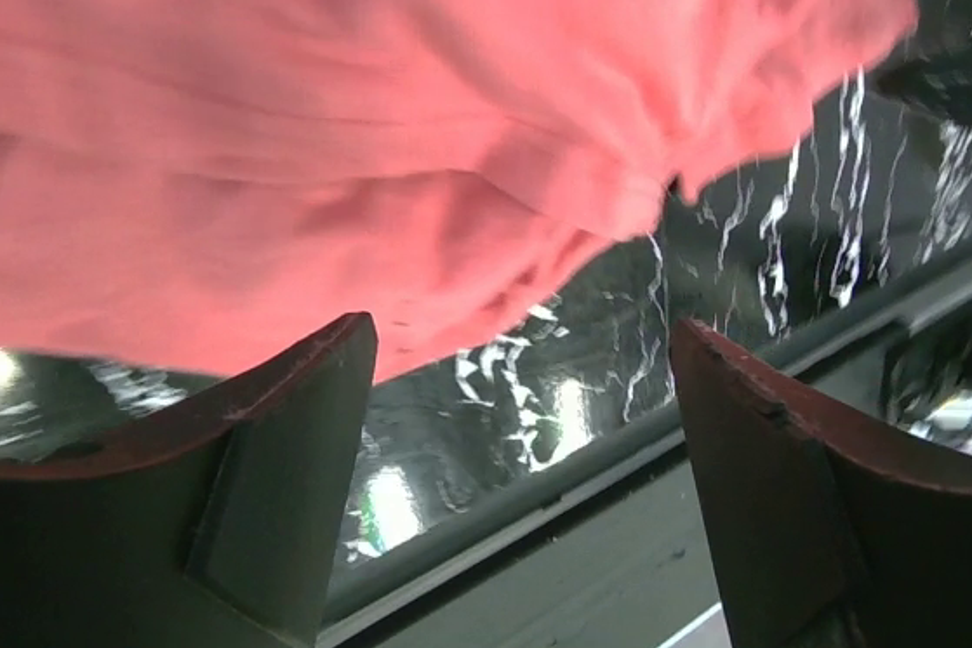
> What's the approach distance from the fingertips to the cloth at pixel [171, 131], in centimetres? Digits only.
4.8
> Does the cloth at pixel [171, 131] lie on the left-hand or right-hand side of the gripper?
left
